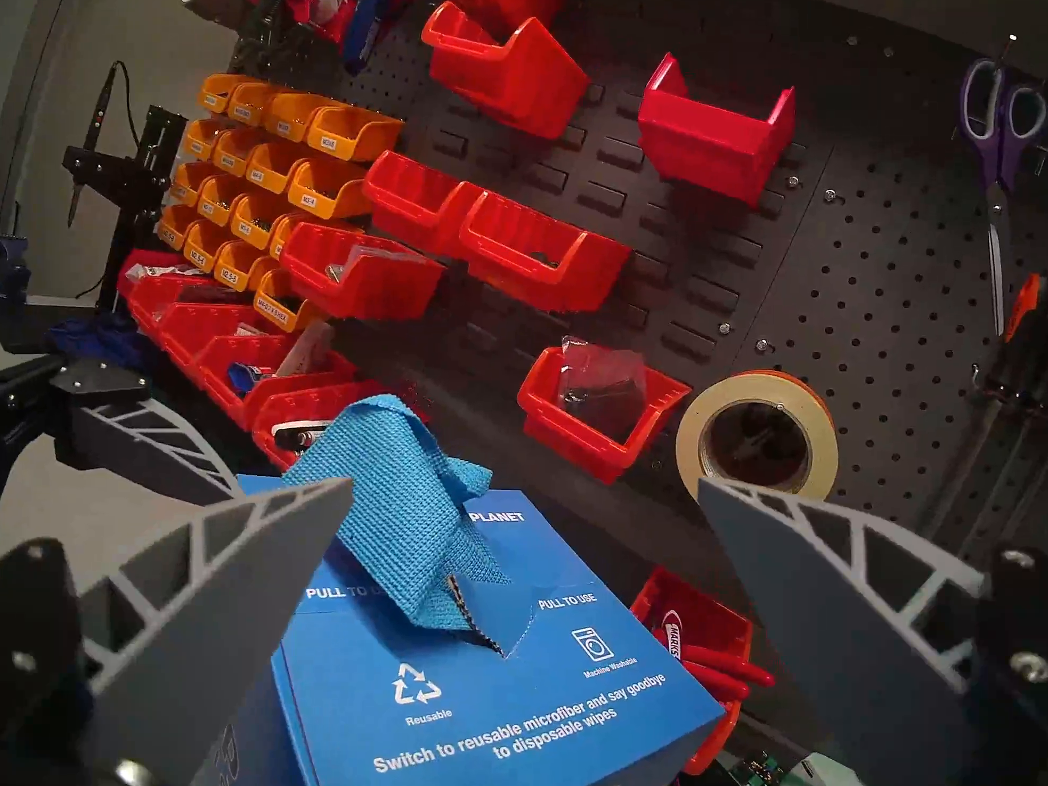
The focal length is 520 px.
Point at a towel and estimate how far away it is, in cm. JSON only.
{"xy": [392, 514], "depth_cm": 19.7}
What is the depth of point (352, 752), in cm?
13.6
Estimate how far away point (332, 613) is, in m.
0.18
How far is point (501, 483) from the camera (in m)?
0.59
